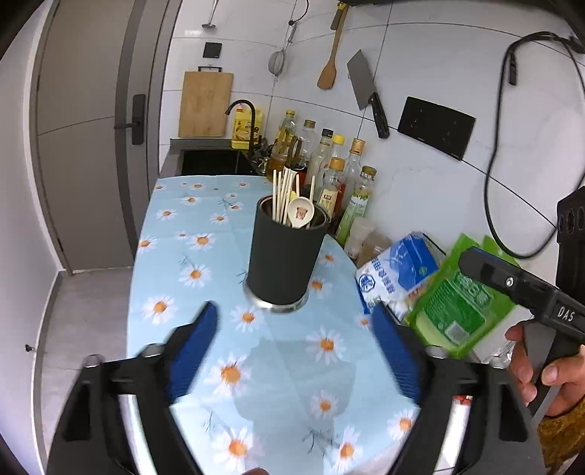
The estimated depth of the spot at (191,354) from the camera is 7.9 cm.
Of the spot at (273,441) and the spot at (199,200), the camera is closer to the spot at (273,441).
From the lens, the spot at (469,196) is about 31.4 cm away.
The spot at (191,354) and the spot at (199,200) sit about 62.1 cm from each other.
The estimated depth of the spot at (177,180) from the camera is 72.7 cm.
The straight-line distance between the spot at (363,174) and the spot at (177,180) is 61.3 cm.
The spot at (363,174) is at a depth of 49.1 cm.
